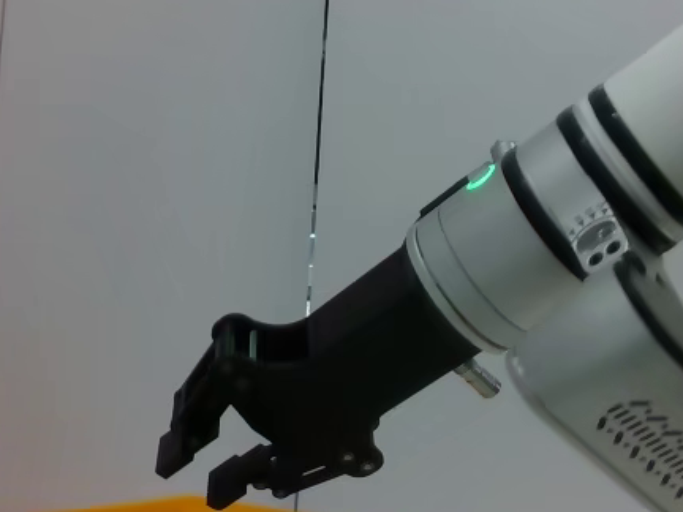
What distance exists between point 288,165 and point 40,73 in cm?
31.9

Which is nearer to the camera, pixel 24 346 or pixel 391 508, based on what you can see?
pixel 24 346

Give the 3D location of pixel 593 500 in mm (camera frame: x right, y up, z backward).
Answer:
(212, -207, -829)

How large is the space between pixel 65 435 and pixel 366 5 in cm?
53.3

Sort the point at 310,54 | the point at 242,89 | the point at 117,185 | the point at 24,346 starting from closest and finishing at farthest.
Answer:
the point at 24,346
the point at 117,185
the point at 242,89
the point at 310,54

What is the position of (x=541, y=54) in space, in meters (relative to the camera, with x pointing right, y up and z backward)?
(0.180, 0.182, -0.895)

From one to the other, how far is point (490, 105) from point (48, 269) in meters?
0.447

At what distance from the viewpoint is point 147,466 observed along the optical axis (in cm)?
75.5

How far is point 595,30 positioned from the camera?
87.8 cm

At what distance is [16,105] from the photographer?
64.0 centimetres

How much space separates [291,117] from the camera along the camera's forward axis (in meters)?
0.941

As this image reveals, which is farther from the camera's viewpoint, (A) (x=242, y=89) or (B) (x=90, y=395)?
(A) (x=242, y=89)

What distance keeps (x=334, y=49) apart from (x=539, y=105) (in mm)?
223

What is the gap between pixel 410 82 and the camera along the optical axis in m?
0.947

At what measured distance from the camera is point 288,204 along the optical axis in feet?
3.069

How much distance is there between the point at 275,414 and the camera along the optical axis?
36.8cm

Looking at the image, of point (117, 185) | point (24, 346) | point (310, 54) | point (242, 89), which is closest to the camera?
point (24, 346)

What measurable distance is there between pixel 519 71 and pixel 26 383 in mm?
522

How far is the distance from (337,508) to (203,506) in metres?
0.327

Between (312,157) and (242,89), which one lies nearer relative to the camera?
(242,89)

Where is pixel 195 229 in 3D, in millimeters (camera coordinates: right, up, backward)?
(-123, 22, -808)

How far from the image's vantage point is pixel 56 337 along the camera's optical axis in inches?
26.39

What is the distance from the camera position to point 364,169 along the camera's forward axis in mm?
956
